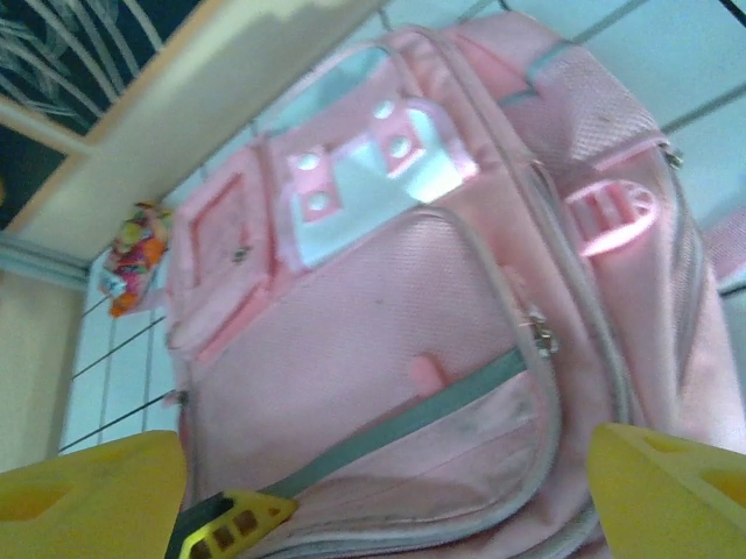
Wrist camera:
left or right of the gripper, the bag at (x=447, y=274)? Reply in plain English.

Right, no doubt.

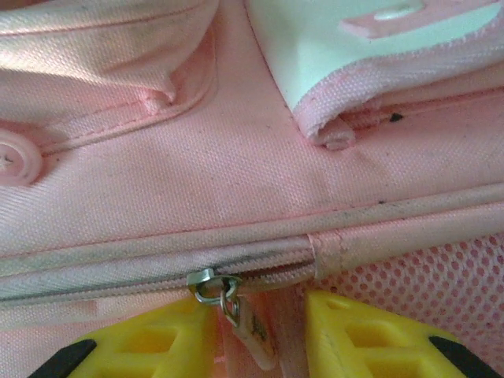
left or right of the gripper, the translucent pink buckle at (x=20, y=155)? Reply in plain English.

Left, no doubt.

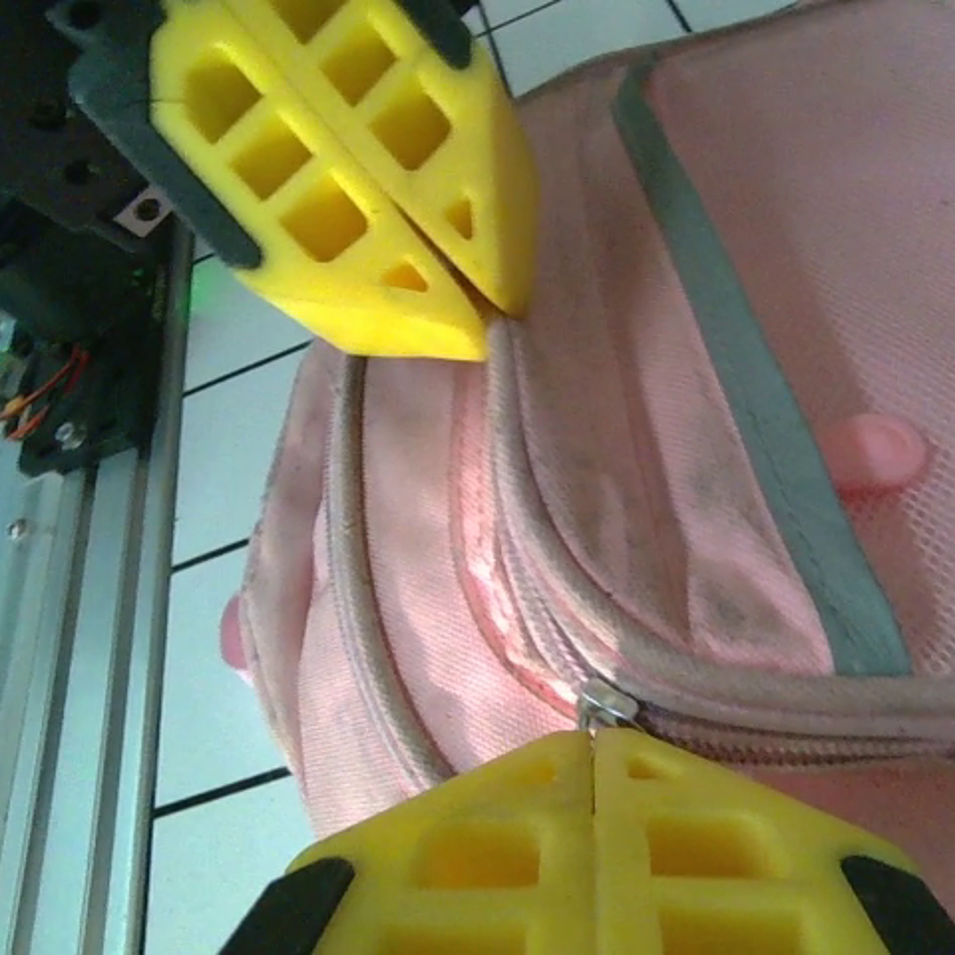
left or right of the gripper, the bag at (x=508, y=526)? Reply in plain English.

Left, no doubt.

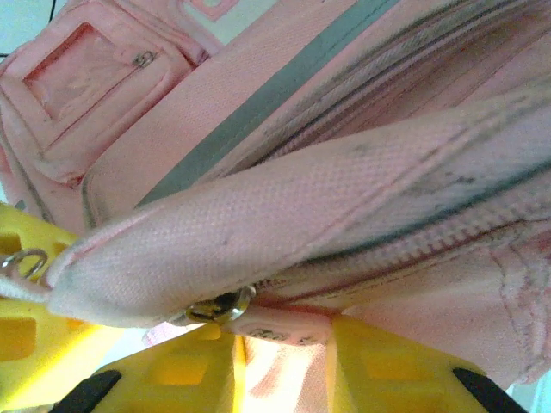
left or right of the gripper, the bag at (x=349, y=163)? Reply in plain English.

Right, no doubt.

